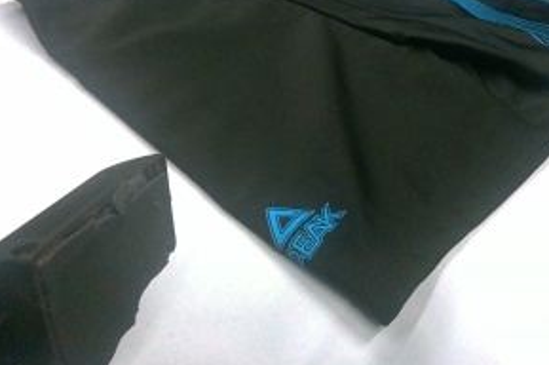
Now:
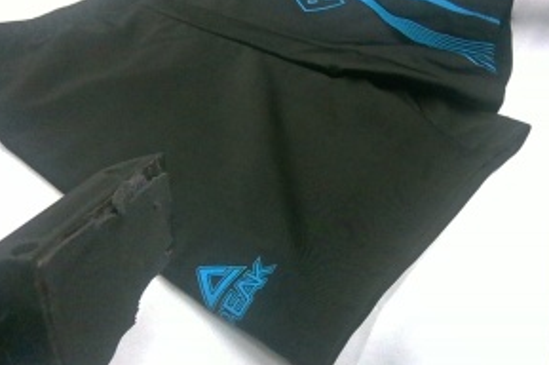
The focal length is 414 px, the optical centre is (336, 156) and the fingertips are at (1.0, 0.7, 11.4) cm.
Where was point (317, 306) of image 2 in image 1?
[386, 254]
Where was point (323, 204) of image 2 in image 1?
[389, 161]
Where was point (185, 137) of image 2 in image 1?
[251, 90]
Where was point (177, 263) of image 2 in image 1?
[246, 203]
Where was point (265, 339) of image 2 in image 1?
[334, 281]
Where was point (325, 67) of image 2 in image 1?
[390, 34]
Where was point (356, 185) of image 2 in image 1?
[421, 147]
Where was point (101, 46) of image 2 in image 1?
[170, 0]
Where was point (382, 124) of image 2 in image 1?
[446, 93]
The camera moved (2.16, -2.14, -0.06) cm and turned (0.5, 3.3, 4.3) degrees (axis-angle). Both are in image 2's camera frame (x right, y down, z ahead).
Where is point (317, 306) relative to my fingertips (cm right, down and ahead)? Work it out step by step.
Same point in image 1: (386, 254)
Lens distortion: small
Corrected for the turn = (386, 254) rotated by (-0.5, -3.3, -4.3) degrees = (369, 254)
Parallax in x = 369 - 317 = 52 px
Pixels from centre = 369 - 336 = 33 px
Depth = (focal length * move right - pixels from centre * move ahead) / parallax = (414 * 2.16 - 33 * (-0.06)) / 52 = (894.24 - (-1.98)) / 52 = 896.22 / 52 = 17.2 cm
Right of the camera = (x - centre x) * depth / focal length = (317 - 336) * 17.2 / 414 = -0.8 cm
Down from the camera = (y - centre y) * depth / focal length = (306 - 156) * 17.2 / 414 = 6.2 cm
From the fingertips = (right, down, depth) - fingertips = (-0.8, 6.2, 17.2) - (1.0, 0.7, 11.4) = (-1.8, 5.5, 5.8) cm
Between the fingers? no
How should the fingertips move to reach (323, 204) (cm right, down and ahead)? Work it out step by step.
Same point in image 1: (389, 161)
Lens distortion: small
Corrected for the turn = (389, 161) rotated by (-0.5, -3.3, -4.3) degrees = (365, 161)
Parallax in y = 161 - 204 = -43 px
Pixels from centre = 161 - 156 = 5 px
Depth = (focal length * move down - pixels from centre * move ahead) / parallax = (414 * (-2.14) - 5 * (-0.06)) / (-43) = (-885.96 - (-0.3)) / (-43) = -885.66 / (-43) = 20.6 cm
Right of the camera = (x - centre x) * depth / focal length = (323 - 336) * 20.6 / 414 = -0.6 cm
Down from the camera = (y - centre y) * depth / focal length = (204 - 156) * 20.6 / 414 = 2.4 cm
From the fingertips = (right, down, depth) - fingertips = (-0.6, 2.4, 20.6) - (1.0, 0.7, 11.4) = (-1.6, 1.7, 9.2) cm
Between the fingers? no
